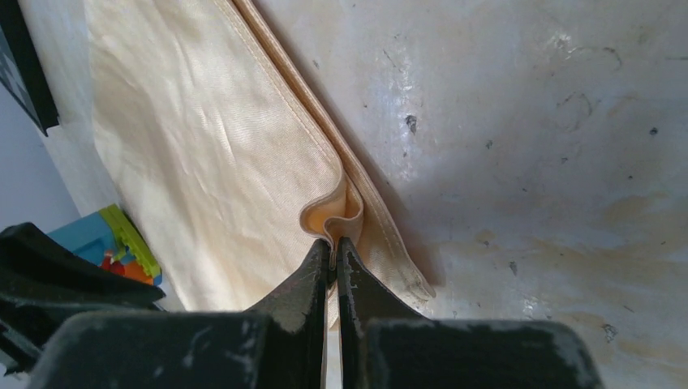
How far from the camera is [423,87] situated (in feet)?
0.351

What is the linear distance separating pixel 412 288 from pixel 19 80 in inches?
20.05

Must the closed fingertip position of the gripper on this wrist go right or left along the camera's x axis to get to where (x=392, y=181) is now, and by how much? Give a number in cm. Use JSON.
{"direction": "right", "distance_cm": 2.2}

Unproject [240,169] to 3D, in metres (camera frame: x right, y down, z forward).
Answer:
(-0.057, -0.015, 0.193)

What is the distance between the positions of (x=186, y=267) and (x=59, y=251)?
10.0 cm

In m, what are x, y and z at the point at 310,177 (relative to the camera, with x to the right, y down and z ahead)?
(-0.015, -0.009, 0.158)

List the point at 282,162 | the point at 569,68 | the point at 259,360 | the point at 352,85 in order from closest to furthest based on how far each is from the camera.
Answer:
the point at 259,360, the point at 569,68, the point at 352,85, the point at 282,162

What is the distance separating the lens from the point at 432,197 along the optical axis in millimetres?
121

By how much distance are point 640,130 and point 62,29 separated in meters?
0.402

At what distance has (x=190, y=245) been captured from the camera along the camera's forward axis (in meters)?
0.303

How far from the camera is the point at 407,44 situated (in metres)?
0.104

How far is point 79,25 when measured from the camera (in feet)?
0.890

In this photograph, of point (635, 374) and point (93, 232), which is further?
point (93, 232)

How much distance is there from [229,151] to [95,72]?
16.7cm

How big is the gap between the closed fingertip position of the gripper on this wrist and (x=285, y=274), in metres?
0.073

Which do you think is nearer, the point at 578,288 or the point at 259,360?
the point at 259,360

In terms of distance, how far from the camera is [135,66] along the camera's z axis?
223 millimetres

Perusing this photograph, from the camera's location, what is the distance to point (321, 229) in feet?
0.479

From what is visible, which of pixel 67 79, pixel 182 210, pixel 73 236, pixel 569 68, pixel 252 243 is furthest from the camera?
pixel 73 236

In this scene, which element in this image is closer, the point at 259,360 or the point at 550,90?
the point at 259,360

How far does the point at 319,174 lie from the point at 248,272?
124 mm

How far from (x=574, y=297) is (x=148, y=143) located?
281 millimetres

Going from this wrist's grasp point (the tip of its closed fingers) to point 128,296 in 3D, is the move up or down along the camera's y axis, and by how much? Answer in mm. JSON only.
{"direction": "down", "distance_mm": 63}

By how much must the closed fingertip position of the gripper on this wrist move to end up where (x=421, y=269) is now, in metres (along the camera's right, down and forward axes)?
(0.034, 0.008, -0.011)

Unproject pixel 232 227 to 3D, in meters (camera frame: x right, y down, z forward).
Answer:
(-0.073, 0.020, 0.230)

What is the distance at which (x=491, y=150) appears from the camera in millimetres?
101

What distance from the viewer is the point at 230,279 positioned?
0.272 m
